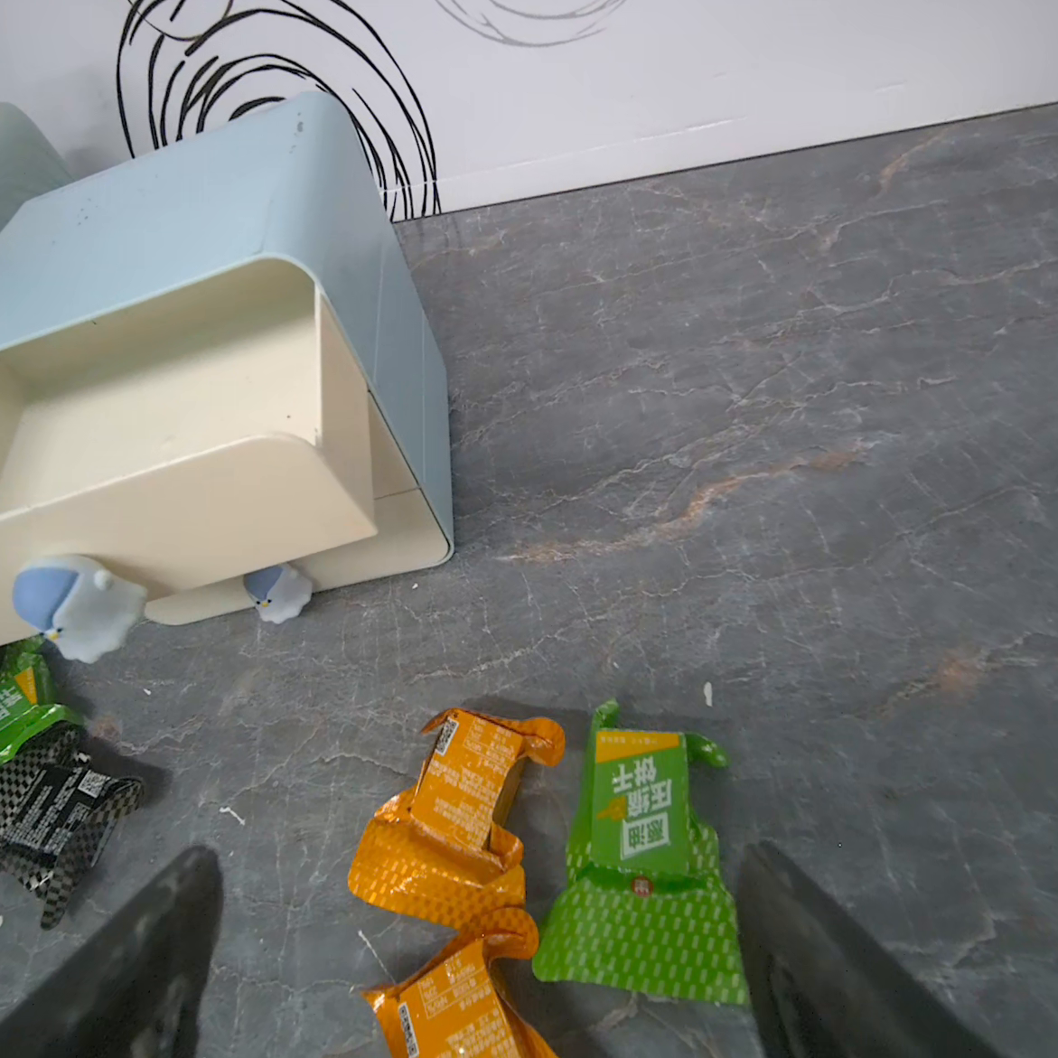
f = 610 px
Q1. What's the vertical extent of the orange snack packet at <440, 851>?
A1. 18mm

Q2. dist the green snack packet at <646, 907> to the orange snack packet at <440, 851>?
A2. 72mm

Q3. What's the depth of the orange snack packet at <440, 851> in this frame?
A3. 217mm

